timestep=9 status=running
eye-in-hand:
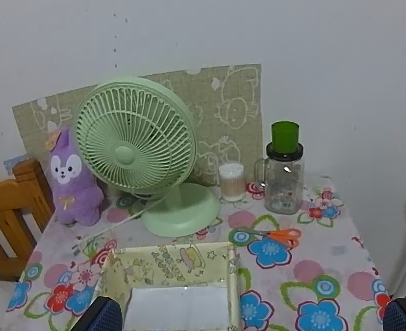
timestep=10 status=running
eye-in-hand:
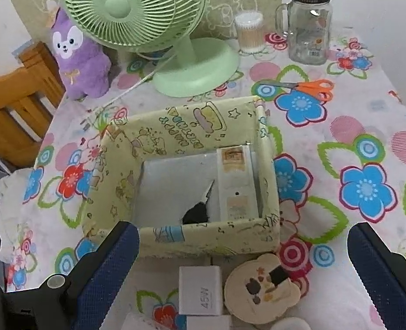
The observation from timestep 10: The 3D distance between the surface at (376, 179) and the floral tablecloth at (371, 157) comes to 3.6 centimetres.
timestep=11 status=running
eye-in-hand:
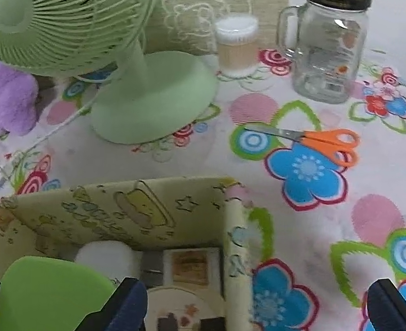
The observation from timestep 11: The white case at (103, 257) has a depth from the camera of 20.7 centimetres.
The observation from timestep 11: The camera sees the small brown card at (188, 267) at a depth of 21.7 centimetres.
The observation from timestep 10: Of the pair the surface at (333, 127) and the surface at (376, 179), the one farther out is the surface at (333, 127).
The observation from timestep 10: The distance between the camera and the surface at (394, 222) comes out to 26.3 centimetres.
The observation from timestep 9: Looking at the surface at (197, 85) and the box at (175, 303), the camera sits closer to the box at (175, 303).
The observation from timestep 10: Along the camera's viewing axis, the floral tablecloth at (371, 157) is 31.7 centimetres out.
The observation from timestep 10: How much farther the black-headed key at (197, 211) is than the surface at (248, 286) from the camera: 6.4 centimetres.
